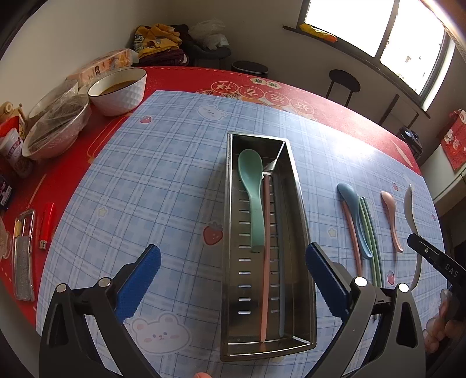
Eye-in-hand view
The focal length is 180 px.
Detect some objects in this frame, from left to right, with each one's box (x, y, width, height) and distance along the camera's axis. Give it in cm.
- white bowl: [88, 68, 58, 48], 28.2 cm
- metal utensil tray: [220, 133, 96, 228], 15.7 cm
- black stool: [231, 60, 37, 18], 90.8 cm
- green spoon: [238, 149, 27, 104], 25.5 cm
- pink chopstick: [260, 174, 11, 169], 24.6 cm
- black stool: [325, 69, 36, 38], 85.0 cm
- blue spoon: [337, 183, 36, 76], 25.5 cm
- pink chopstick: [342, 200, 20, 77], 25.0 cm

